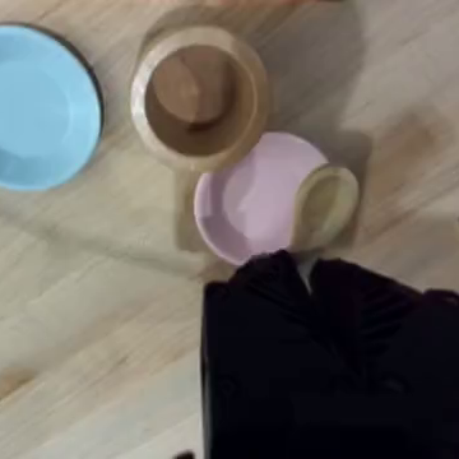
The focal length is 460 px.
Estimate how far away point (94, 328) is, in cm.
29.6
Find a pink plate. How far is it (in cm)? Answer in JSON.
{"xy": [244, 193], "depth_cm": 26.0}
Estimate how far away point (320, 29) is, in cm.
23.3
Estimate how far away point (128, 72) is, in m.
0.235
